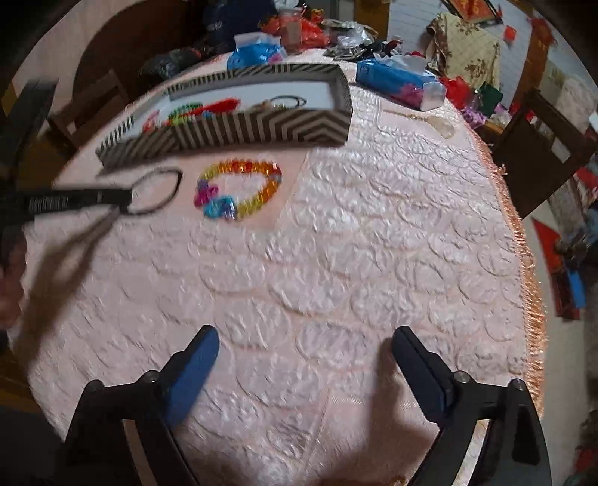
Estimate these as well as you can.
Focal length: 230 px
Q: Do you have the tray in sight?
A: Yes.
